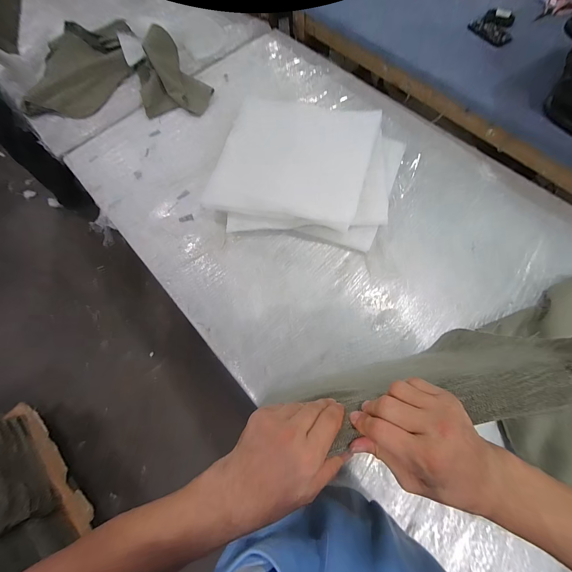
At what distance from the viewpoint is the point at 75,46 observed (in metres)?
1.087

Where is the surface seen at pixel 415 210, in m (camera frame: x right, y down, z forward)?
(0.435, -0.252, 0.842)

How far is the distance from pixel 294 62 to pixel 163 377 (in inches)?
66.37

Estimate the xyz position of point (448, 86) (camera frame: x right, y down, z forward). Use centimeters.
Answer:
(55.0, -67.7, 85.0)

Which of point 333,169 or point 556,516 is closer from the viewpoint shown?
point 556,516

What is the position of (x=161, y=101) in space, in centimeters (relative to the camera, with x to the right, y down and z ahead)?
(-50.8, -75.1, 102.1)

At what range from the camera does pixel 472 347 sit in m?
0.436

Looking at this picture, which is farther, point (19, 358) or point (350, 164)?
point (19, 358)

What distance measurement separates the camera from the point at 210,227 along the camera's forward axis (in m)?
0.868

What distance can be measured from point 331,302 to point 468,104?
854mm

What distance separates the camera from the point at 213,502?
240mm

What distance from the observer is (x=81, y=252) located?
166.7 cm

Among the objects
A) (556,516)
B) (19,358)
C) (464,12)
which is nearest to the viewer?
(556,516)

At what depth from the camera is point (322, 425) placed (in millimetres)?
267

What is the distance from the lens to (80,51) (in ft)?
3.524

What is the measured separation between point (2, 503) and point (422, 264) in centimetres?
168.9

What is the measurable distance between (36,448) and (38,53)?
1746 millimetres

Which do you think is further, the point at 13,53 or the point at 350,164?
the point at 13,53

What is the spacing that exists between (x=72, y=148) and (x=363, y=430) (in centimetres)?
135.2

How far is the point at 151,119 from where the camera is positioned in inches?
39.89

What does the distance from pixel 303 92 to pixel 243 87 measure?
26.0 cm

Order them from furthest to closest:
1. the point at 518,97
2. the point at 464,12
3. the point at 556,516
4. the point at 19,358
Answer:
the point at 19,358 → the point at 464,12 → the point at 518,97 → the point at 556,516

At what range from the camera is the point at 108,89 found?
1048mm
